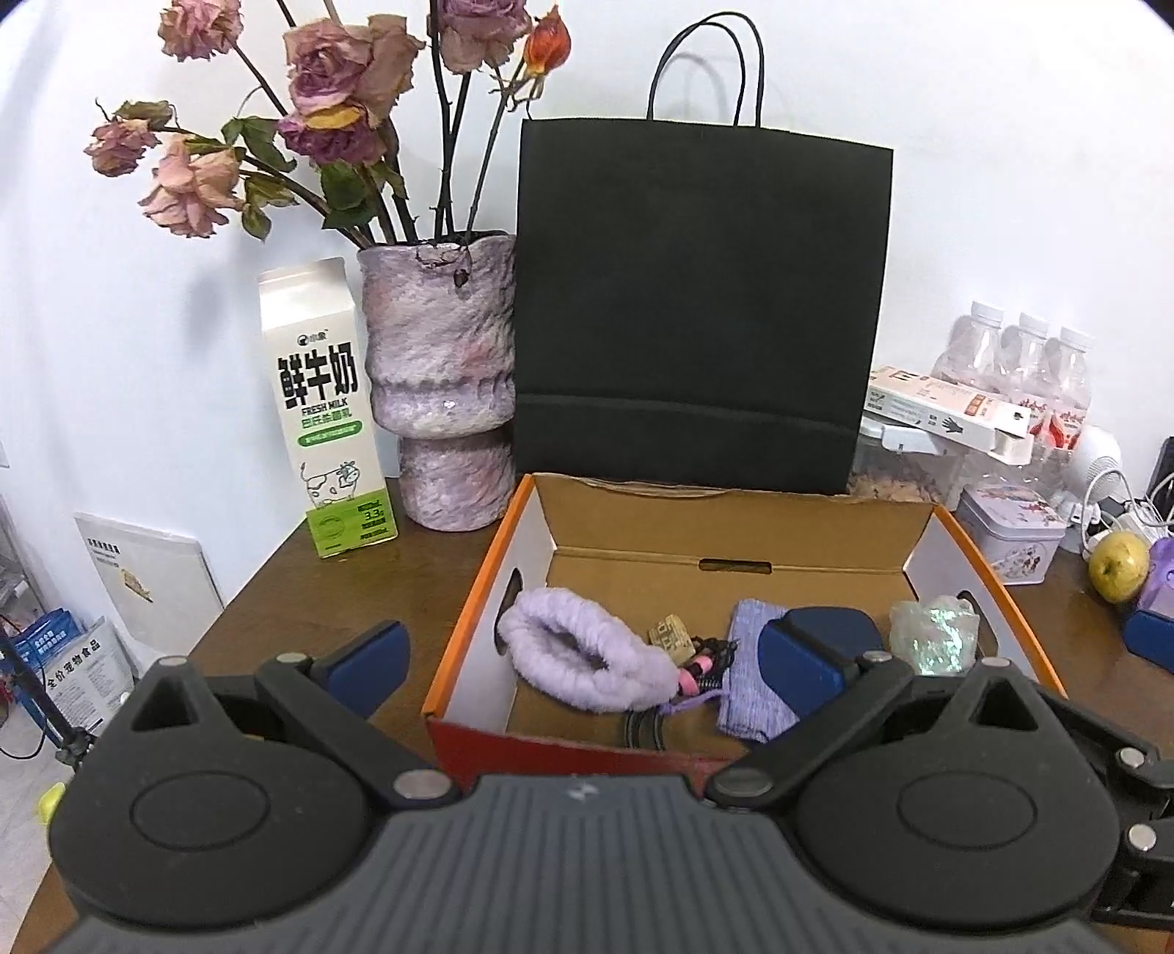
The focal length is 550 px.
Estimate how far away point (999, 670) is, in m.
0.08
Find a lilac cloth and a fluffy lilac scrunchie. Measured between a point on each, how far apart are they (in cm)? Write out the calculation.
Lilac cloth: at (742, 661), depth ≈ 30.1 cm
Fluffy lilac scrunchie: at (573, 654), depth ≈ 28.1 cm
Offset in the image plane ≈ 9.9 cm
Depth offset = 30.1 - 28.1 = 2.0 cm
Distance = sqrt(offset in the image plane^2 + depth offset^2) = sqrt(9.9^2 + 2.0^2) = 10.1 cm
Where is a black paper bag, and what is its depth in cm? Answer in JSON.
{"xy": [698, 309], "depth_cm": 34.2}
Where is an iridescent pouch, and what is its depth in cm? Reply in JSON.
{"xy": [936, 635], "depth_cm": 26.7}
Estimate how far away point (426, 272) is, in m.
0.34
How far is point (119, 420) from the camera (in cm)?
60.0
